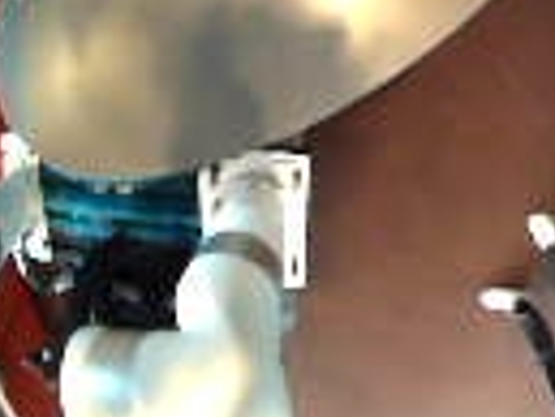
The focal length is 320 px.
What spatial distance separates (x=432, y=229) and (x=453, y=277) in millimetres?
276

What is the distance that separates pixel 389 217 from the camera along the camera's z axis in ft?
3.962

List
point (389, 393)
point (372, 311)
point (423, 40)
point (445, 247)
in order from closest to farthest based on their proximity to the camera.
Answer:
1. point (423, 40)
2. point (445, 247)
3. point (372, 311)
4. point (389, 393)

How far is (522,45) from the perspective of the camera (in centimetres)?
85.2

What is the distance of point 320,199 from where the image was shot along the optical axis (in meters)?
1.224

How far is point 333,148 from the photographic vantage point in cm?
114.0

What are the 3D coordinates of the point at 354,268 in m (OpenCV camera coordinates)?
(0.290, 0.238, 1.320)

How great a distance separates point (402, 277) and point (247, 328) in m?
1.176

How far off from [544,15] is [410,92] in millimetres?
595

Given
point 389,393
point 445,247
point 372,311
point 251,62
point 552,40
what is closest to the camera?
point 251,62

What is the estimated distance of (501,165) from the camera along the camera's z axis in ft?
3.428

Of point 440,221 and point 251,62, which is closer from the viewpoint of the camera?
point 251,62

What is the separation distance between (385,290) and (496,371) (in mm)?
1006

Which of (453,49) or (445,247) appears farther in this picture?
(445,247)

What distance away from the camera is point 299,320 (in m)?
1.455

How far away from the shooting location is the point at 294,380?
1.615 m

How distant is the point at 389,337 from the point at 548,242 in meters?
0.868

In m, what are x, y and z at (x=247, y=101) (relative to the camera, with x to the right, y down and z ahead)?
(-0.035, -0.100, 0.343)

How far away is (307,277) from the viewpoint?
4.468 feet

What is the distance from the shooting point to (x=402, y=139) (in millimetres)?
1086

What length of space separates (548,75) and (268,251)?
1.208 meters

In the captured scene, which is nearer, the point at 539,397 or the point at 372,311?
the point at 372,311

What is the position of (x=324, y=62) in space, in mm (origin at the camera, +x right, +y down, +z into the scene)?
(33, -137, 314)
